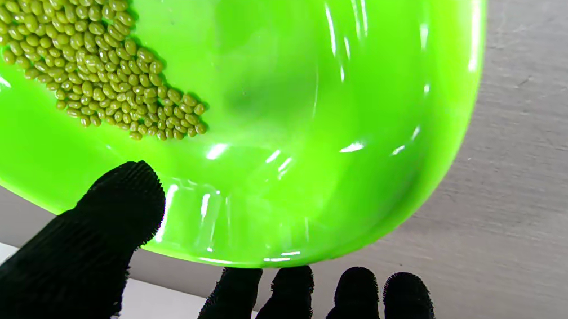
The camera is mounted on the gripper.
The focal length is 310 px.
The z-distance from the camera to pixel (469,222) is 0.170 m.
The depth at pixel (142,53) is 0.115 m.
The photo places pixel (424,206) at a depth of 0.166 m.
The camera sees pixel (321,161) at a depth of 0.121 m.
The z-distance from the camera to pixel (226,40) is 0.109 m.
